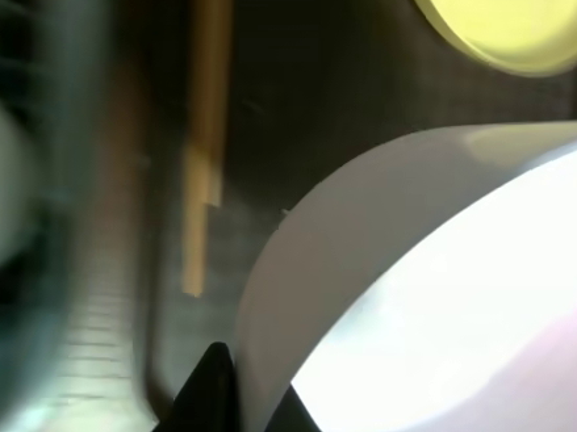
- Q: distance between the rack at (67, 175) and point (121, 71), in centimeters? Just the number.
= 5
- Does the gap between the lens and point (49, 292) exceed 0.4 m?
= no
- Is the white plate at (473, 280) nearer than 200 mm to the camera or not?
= yes
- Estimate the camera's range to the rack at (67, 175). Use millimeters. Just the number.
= 182
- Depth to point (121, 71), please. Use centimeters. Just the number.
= 19
